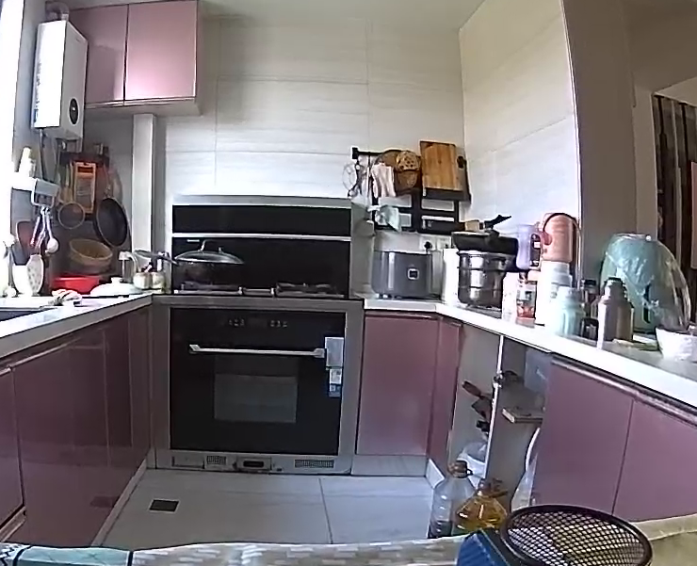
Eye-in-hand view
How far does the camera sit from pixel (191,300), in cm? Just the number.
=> 235.9
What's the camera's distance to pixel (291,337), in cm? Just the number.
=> 241.9
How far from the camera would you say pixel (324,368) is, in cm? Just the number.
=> 244.2
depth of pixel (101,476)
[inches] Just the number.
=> 64.1
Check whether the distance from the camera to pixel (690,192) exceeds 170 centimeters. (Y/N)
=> Y
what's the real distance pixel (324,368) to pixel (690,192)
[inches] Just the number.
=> 105.4
